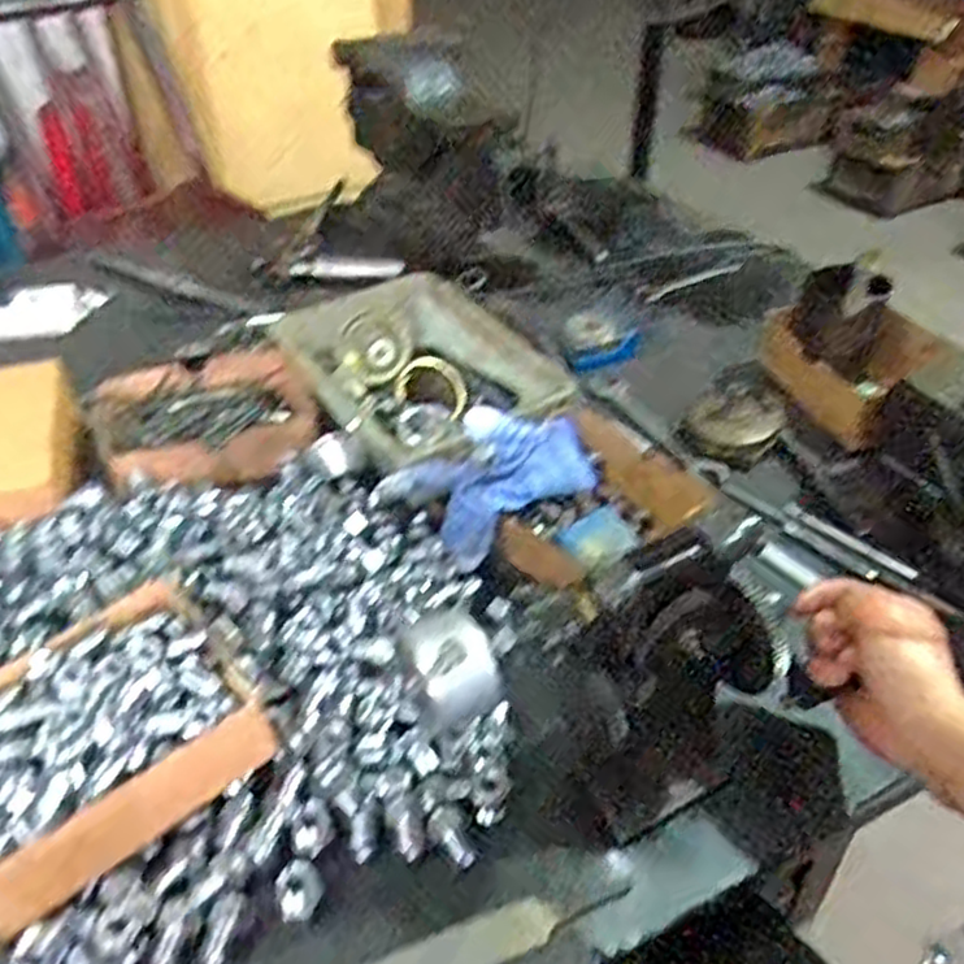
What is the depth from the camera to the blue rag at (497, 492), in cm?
65.8
